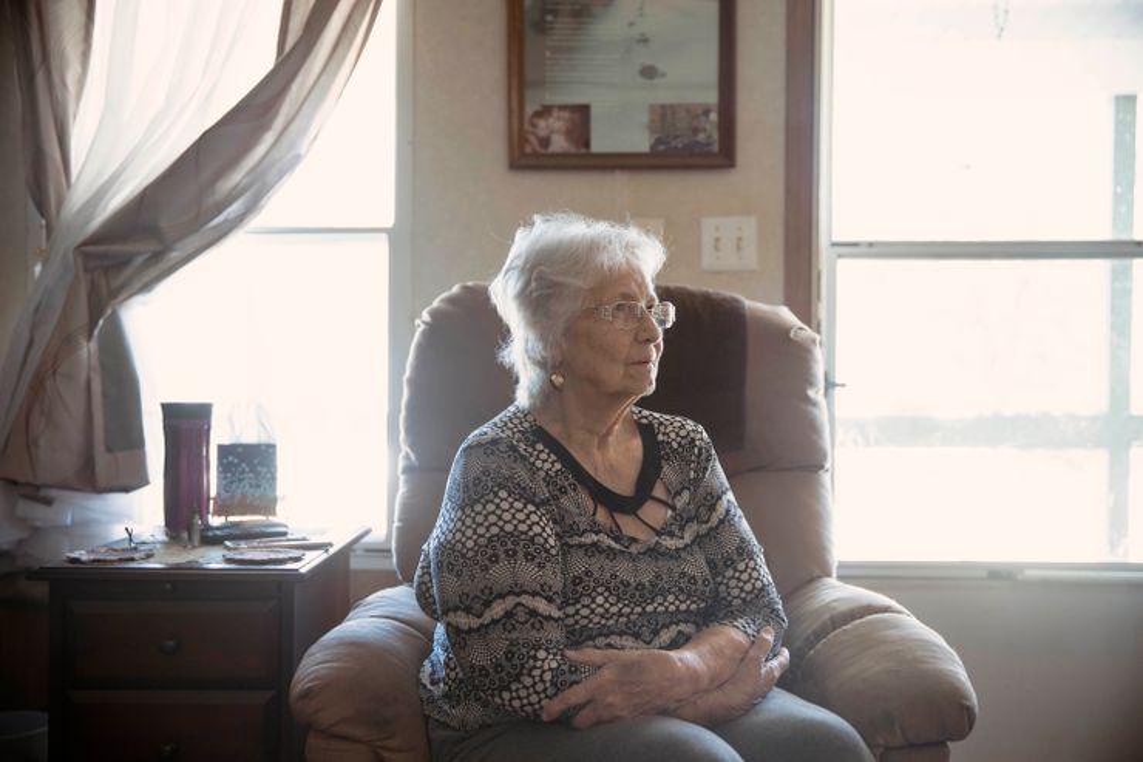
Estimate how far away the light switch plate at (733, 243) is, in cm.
230.7
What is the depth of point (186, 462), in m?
1.988
